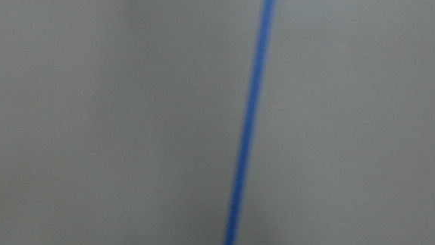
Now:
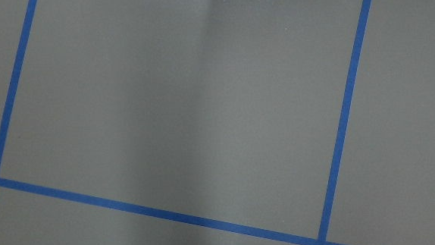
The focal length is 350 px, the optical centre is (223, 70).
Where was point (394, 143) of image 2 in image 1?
out of view
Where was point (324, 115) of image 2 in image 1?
out of view
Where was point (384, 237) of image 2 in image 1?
out of view
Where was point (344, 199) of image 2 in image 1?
out of view
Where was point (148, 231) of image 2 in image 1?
out of view
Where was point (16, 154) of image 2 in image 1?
out of view
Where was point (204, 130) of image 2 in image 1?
out of view
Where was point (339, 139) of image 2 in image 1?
out of view
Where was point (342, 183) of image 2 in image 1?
out of view
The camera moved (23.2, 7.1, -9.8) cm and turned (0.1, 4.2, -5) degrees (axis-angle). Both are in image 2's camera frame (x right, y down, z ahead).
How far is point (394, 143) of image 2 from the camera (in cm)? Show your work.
Match in image 1: out of view, so can't triangulate
Depth by eye ≈ 42.4 cm
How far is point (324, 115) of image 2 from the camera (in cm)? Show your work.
Match in image 1: out of view, so can't triangulate
Depth by eye ≈ 42.5 cm
